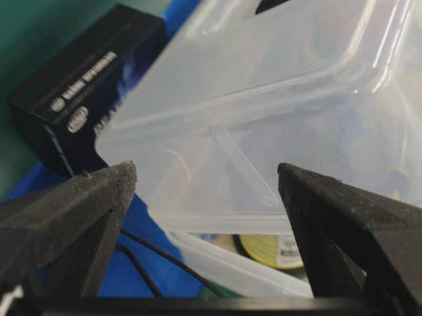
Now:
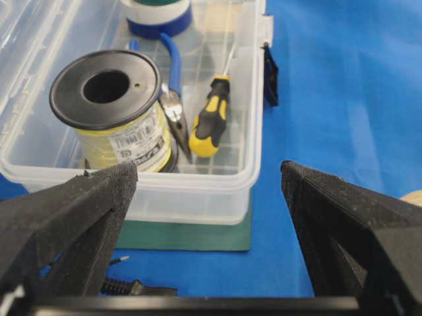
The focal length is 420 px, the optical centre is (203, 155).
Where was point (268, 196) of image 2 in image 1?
out of view
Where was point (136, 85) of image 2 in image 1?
hidden
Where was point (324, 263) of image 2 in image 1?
on the gripper
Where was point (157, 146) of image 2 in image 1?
hidden
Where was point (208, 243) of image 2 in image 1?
out of view
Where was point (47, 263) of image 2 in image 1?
on the gripper
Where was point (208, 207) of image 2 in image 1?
out of view
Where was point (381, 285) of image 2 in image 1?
on the gripper
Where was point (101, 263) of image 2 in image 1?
on the gripper
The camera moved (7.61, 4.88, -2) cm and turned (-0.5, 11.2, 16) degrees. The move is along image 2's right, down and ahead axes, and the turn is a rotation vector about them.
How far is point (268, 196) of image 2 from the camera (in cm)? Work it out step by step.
In image 1: out of view, so can't triangulate
Estimated depth ≈ 35.1 cm
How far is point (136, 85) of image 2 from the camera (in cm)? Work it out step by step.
In image 1: hidden, so can't triangulate
Estimated depth ≈ 31.0 cm
